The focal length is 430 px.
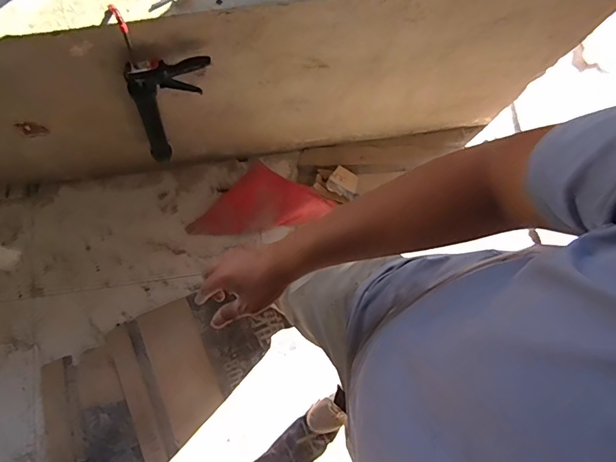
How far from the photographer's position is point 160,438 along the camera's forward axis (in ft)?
4.42

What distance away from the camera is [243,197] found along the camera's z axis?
152.6cm

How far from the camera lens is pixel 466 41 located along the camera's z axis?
1122 mm

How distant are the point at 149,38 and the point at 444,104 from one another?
0.95 m

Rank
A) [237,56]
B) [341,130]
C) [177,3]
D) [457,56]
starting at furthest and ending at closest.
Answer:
[341,130], [457,56], [237,56], [177,3]

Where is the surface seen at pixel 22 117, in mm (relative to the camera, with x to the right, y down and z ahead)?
(-770, -306, 1075)

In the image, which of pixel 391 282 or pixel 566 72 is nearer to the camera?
pixel 391 282

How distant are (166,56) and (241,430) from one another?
1120 mm

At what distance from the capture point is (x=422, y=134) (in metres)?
1.62

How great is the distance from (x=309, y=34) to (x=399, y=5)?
0.646 ft

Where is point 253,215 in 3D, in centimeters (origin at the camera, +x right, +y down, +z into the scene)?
(-19.8, -5.7, 151.5)

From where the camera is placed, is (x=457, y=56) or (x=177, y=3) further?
(x=457, y=56)

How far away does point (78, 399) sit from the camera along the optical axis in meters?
1.33

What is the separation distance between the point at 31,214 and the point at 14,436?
2.401 feet

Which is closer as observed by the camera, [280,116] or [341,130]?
[280,116]

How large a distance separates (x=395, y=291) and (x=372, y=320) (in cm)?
4.8

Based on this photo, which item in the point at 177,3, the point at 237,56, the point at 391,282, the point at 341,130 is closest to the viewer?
the point at 391,282

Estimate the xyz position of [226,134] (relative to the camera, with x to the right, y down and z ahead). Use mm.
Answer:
(-262, -307, 1331)

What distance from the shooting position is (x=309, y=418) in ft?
4.47

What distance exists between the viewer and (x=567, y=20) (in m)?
1.09

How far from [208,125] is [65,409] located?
1012 mm

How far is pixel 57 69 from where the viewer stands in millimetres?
957

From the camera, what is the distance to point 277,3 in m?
0.83
